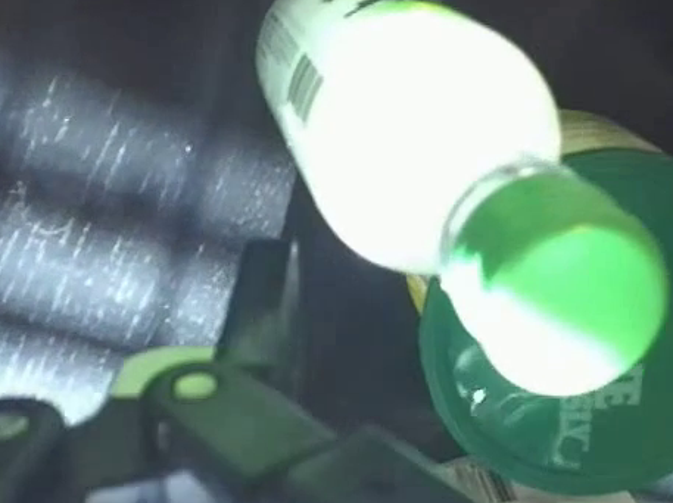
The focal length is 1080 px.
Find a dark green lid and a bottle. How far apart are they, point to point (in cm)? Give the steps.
Dark green lid: at (601, 441), depth ~ 25.7 cm
Bottle: at (405, 96), depth ~ 17.9 cm
Offset in the image plane ~ 9.2 cm
Depth offset = 25.7 - 17.9 = 7.8 cm
Distance = sqrt(offset in the image plane**2 + depth offset**2) = sqrt(9.2**2 + 7.8**2) = 12.1 cm
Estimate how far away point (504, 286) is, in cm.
14.5
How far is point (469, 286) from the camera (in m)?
0.151
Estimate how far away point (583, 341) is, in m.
0.148
